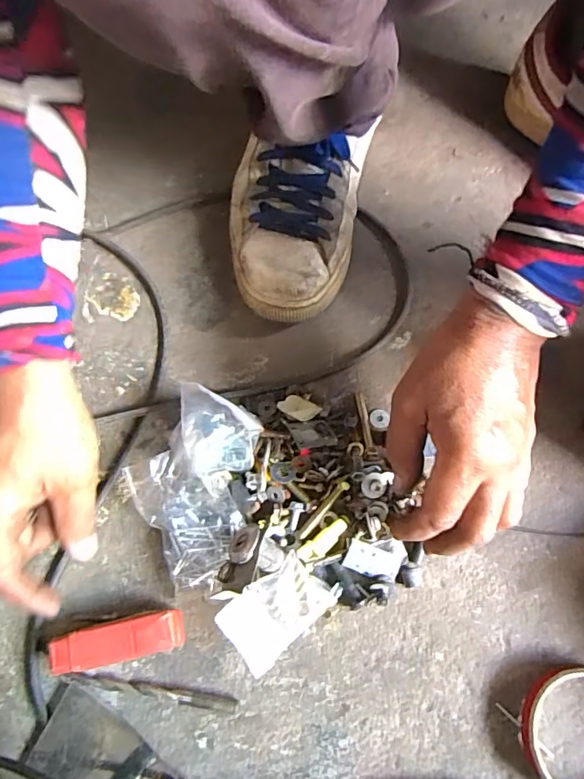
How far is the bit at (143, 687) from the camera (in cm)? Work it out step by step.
Endpoints: (68, 675), (237, 707)
Real span ~ 11.9 cm
Span in the image = sqrt((237 - 68)**2 + (707 - 675)**2) = 172 px
Focal length ~ 480 px
Depth = focal length * real span / span in the image = 480 * 11.9 / 172 = 33.2 cm
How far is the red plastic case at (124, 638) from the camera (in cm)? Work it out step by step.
Endpoints: (47, 658), (184, 625)
Real span ~ 9.8 cm
Span in the image = sqrt((184 - 47)**2 + (658 - 625)**2) = 141 px
Depth = focal length * real span / span in the image = 480 * 9.8 / 141 = 33.4 cm
